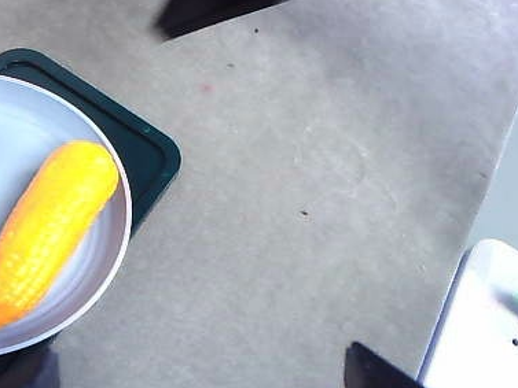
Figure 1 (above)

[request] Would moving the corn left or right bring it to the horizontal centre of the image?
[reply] right
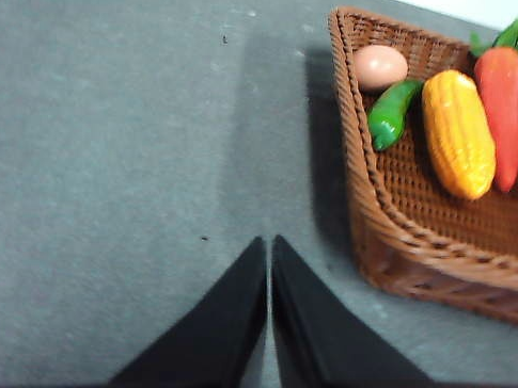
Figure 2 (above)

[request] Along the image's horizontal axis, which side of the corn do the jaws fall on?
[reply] left
